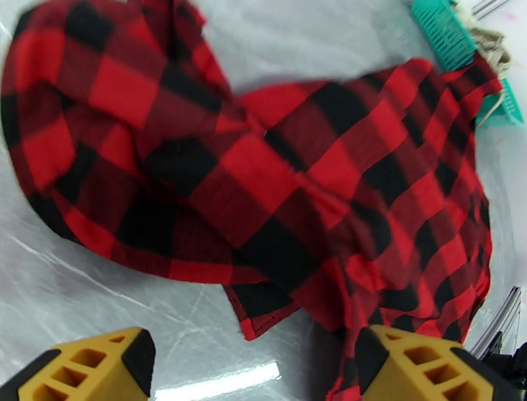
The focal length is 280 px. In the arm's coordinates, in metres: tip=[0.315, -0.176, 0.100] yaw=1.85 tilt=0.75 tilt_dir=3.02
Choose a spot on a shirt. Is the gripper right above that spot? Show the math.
Shirt: at (263, 178)
Spot straight below the gripper: (210, 304)
Gap right in the image: about 0.014 m
Gap up in the image: about 0.072 m
Image right, in the arm's axes = (cos(yaw), sin(yaw)) = (cos(1.85), sin(1.85)) = (-0.276, 0.961)
Image up, in the arm's axes = (-sin(yaw), cos(yaw)) = (-0.961, -0.276)
Move = gap right * image right + gap up * image up = 0.014 * (-0.276, 0.961) + 0.072 * (-0.961, -0.276) = (-0.073, -0.006) m
New position = tip + move = (0.315, -0.176) + (-0.073, -0.006) = (0.242, -0.182) m
Distance to move = sqrt((-0.073)^2 + (-0.006)^2) = 0.073 m
Lined up (within 0.02 m)? 0.073 >= 0.02, so no
